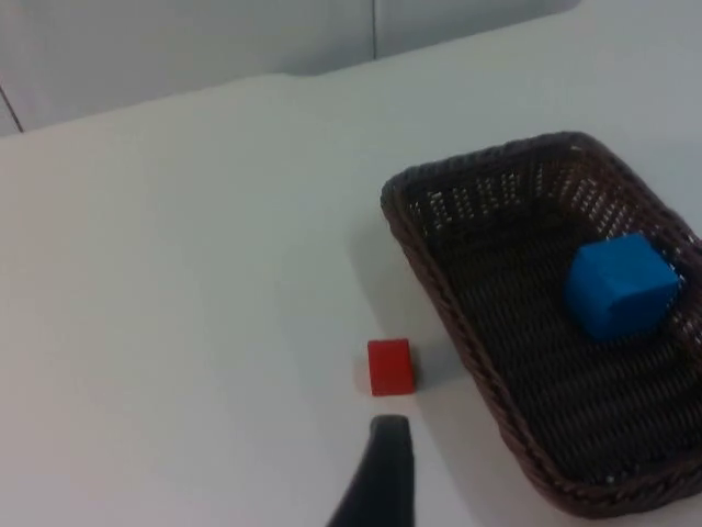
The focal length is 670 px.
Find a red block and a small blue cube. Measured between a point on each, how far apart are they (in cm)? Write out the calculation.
Red block: at (388, 356), depth ≈ 45.7 cm
Small blue cube: at (620, 284), depth ≈ 44.3 cm
Difference across the image ≈ 15.8 cm
Depth difference = 45.7 - 44.3 = 1.4 cm
Total distance = sqrt(difference across the image^2 + depth difference^2) = sqrt(15.8^2 + 1.4^2) = 15.9 cm
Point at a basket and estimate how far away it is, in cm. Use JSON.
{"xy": [598, 419], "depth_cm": 44.0}
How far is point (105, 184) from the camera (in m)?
0.64
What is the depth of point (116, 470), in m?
0.44
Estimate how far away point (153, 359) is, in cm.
49.9
